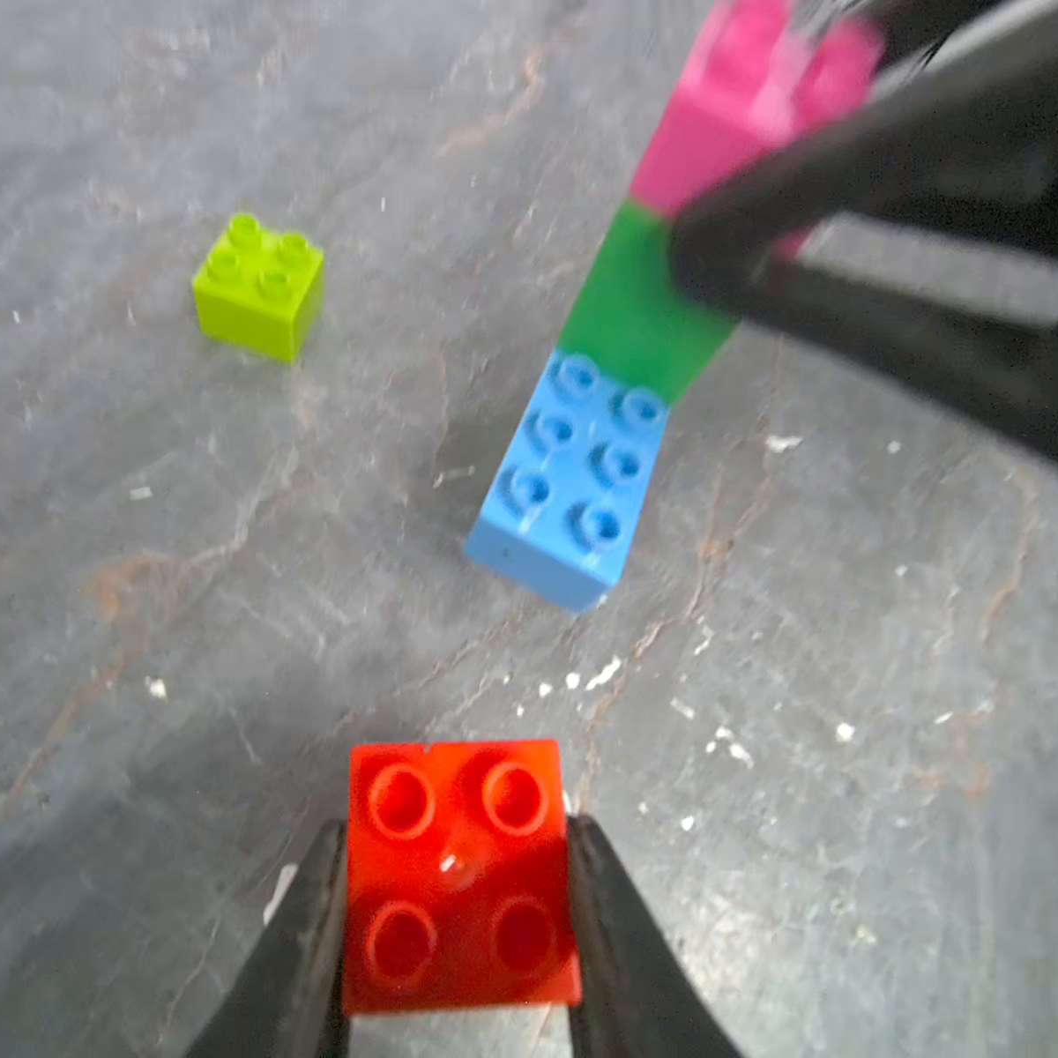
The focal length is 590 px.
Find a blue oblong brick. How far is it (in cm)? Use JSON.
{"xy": [577, 475], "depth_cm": 13.0}
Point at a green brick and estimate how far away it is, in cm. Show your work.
Pixel: (639, 312)
Endpoints: (589, 274), (724, 341)
Size in pixels = √((724 - 589)² + (341 - 274)²) = 151 px
Real size ≈ 3.1 cm
Distance = focal length · real size / size in pixels = 590 · 3.1 / 151 = 12.1 cm
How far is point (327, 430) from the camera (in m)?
0.189
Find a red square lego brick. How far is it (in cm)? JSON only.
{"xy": [462, 871], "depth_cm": 8.3}
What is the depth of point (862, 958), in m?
0.153
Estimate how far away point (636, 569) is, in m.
0.192
